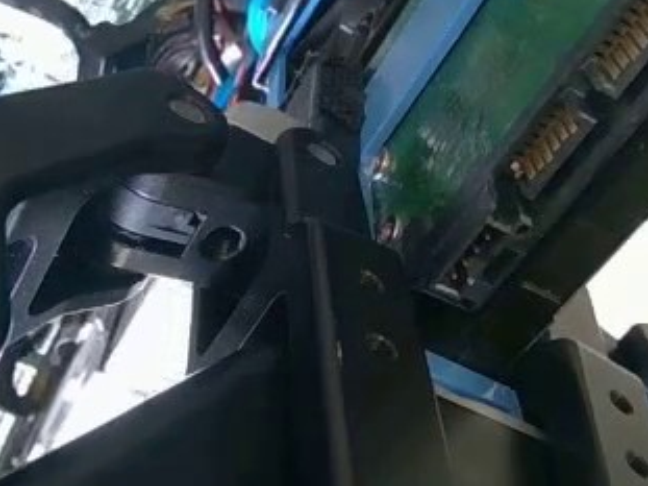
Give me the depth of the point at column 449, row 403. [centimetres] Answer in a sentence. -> From the lens, the point at column 449, row 403 is about 9.3 centimetres away.
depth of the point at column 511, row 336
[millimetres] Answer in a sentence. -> The depth of the point at column 511, row 336 is 111 millimetres.
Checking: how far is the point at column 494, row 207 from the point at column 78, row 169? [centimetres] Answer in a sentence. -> The estimated distance from the point at column 78, row 169 to the point at column 494, row 207 is 4.9 centimetres.
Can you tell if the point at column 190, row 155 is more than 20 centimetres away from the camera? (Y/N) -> N
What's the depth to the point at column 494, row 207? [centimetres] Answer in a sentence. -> The point at column 494, row 207 is at a depth of 10.0 centimetres.
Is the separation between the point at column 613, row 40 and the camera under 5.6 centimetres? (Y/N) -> N
